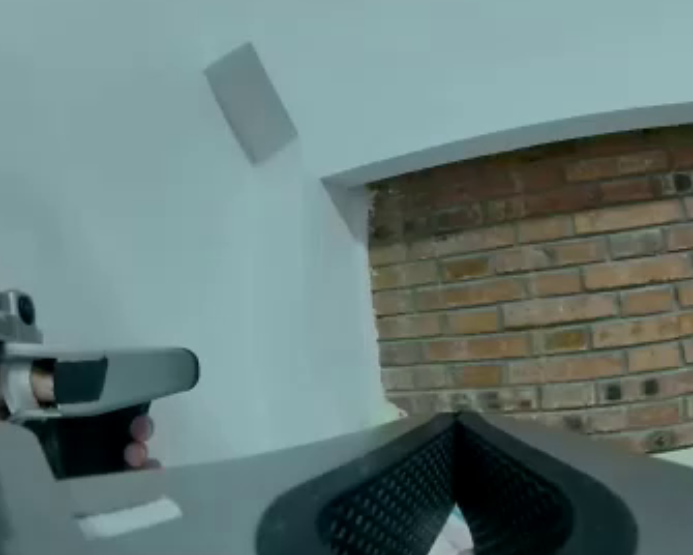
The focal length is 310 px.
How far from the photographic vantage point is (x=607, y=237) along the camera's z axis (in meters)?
0.46

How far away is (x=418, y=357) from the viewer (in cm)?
67.6

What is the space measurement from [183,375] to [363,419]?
22.35 inches

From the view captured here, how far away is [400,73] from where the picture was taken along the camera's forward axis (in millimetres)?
561

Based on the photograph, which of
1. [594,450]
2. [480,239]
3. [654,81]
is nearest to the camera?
[594,450]

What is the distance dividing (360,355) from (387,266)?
0.695 feet

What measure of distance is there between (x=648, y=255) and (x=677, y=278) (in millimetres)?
77

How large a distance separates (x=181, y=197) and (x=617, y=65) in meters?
0.83

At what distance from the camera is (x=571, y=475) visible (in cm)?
5.4

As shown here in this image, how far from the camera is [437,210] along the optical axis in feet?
2.19

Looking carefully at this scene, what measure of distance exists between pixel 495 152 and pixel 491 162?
0.07 meters

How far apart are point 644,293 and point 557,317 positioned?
184mm

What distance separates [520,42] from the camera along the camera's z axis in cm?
42.3

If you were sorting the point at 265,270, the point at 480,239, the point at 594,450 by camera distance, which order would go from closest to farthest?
the point at 594,450
the point at 480,239
the point at 265,270

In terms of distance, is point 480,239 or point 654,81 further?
point 480,239

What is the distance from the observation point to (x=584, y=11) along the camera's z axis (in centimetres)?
34.9

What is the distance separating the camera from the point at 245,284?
2.262 ft

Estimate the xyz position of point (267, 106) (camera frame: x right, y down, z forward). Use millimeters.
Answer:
(-175, -337, 612)

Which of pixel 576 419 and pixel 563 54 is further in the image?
pixel 576 419

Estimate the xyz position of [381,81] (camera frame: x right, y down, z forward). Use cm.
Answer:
(5.0, -40.2, 58.5)

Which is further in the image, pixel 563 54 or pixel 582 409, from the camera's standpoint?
pixel 582 409

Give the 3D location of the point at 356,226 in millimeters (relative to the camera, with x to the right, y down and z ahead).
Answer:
(22, -120, 753)

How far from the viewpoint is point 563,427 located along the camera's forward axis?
486mm
